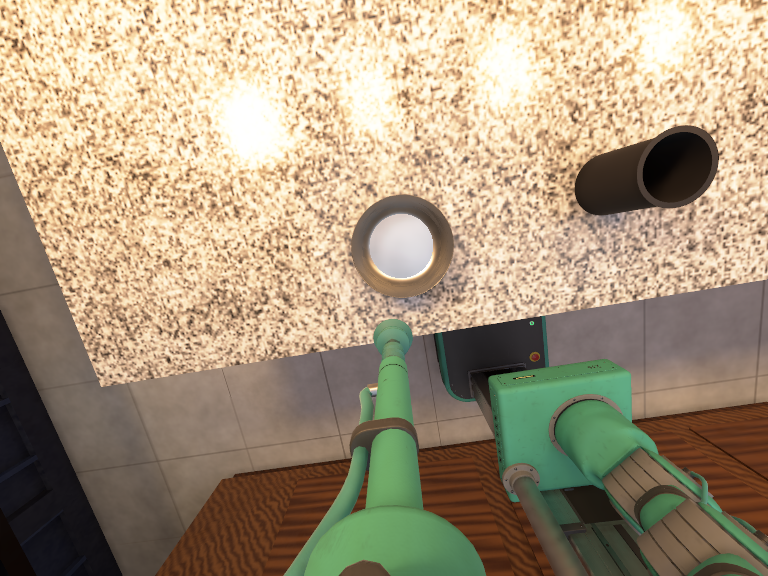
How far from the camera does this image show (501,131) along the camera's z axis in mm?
493

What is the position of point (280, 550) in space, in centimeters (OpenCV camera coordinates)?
(-46.2, 117.1, 121.7)

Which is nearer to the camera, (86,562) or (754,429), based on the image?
(754,429)

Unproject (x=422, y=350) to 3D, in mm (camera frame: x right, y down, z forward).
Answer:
(220, 356, 1555)

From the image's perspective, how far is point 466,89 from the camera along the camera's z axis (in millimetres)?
481

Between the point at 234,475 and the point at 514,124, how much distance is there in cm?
228.0

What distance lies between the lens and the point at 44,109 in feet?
1.664

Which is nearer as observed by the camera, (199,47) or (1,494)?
(199,47)

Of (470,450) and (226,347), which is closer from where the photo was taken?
(226,347)

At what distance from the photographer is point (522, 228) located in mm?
524

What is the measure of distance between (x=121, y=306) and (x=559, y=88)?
3.122 ft

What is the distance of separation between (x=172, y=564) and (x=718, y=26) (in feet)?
7.962

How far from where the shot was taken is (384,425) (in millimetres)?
108

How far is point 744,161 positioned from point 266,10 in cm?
88.6

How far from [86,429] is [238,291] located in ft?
7.038

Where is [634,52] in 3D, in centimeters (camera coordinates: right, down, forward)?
(42.6, -40.0, 46.4)

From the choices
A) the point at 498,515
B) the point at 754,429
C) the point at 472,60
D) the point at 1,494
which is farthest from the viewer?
the point at 1,494

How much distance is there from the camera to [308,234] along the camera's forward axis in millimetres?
538

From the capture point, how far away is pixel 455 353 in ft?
4.187

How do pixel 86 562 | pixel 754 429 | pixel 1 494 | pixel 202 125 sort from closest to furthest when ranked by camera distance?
pixel 202 125, pixel 754 429, pixel 1 494, pixel 86 562

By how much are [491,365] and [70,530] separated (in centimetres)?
278.7

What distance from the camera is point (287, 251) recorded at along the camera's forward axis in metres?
0.545

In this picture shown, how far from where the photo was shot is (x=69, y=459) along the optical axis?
1768 millimetres
